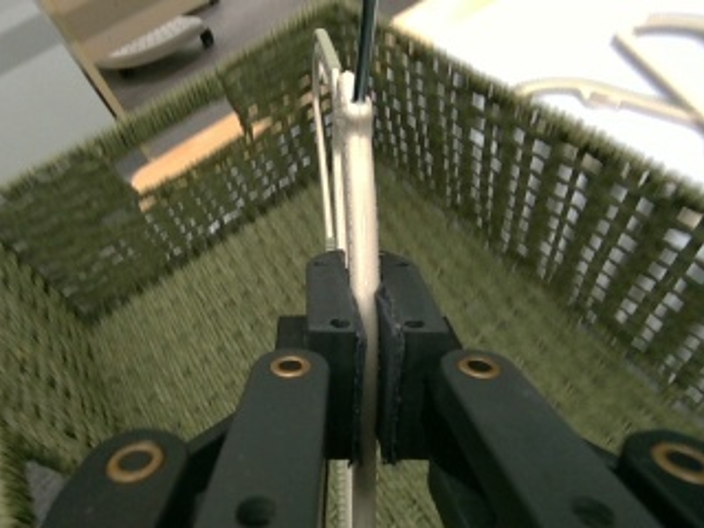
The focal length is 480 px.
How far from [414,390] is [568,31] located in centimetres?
45.0

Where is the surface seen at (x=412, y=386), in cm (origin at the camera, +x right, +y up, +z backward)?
(1.0, -2.1, -8.2)

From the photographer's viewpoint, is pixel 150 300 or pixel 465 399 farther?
pixel 150 300

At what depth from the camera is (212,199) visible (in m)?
0.330

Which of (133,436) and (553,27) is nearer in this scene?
(133,436)

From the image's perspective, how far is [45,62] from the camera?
1109 millimetres

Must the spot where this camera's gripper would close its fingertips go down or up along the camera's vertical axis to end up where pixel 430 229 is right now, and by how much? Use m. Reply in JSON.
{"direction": "up", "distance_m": 0.030}

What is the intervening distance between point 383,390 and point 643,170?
152mm

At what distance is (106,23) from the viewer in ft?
3.849

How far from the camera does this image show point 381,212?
1.127 feet

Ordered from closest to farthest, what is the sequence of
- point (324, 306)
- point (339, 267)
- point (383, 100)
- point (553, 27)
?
point (324, 306) → point (339, 267) → point (383, 100) → point (553, 27)

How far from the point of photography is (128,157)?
28.3 cm

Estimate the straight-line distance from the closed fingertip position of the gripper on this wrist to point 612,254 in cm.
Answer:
16.4

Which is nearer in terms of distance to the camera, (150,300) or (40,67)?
(150,300)

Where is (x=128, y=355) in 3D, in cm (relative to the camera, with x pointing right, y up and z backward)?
(-15.0, -6.1, -30.7)

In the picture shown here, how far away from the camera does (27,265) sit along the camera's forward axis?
27.4cm

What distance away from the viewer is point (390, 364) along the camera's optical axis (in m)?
0.083

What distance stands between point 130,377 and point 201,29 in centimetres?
173.4

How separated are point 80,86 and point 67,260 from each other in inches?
45.15

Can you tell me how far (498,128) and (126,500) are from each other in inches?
9.01

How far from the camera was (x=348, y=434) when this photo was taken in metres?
0.083

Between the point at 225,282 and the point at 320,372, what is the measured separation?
0.269 m

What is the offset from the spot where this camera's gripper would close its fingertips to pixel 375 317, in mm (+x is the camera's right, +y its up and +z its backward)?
(5, -3, 21)

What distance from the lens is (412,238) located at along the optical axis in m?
0.327

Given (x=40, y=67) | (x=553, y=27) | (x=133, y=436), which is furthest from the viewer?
(x=40, y=67)

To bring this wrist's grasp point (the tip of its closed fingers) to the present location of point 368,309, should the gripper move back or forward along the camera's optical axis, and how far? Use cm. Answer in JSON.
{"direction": "back", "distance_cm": 2.1}

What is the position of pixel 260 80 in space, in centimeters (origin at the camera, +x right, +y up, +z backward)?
(-5.8, 11.7, -29.9)
